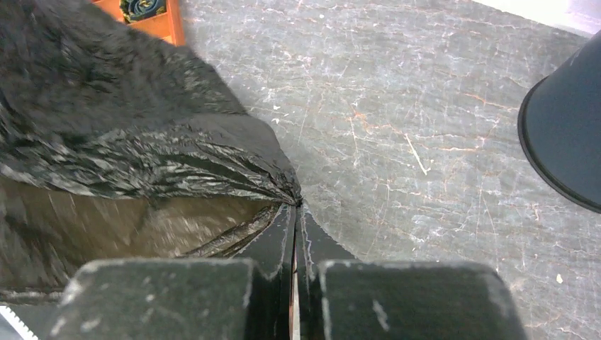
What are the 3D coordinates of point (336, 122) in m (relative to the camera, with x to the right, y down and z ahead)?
(0.060, -0.076, 0.482)

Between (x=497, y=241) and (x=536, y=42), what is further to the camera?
(x=536, y=42)

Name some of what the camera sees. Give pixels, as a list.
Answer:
- bag (128, 142)

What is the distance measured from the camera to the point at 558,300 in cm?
36.9

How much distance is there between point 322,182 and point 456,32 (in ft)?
1.14

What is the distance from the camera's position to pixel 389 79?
497 millimetres

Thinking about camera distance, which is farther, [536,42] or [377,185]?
[536,42]

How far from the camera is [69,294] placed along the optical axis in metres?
0.03

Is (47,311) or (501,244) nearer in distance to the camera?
(501,244)

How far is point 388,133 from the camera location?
1.528 ft

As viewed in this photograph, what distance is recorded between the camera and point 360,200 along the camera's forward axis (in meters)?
0.44

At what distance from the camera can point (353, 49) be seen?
525 mm

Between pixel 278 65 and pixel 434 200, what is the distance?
0.34 meters

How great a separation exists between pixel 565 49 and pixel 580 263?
328 millimetres

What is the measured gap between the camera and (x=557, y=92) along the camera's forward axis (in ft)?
1.24

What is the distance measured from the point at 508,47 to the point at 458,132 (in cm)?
17.7

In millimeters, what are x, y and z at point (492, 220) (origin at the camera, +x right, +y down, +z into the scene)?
(260, 67, 407)

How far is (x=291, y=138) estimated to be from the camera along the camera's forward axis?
0.48 meters
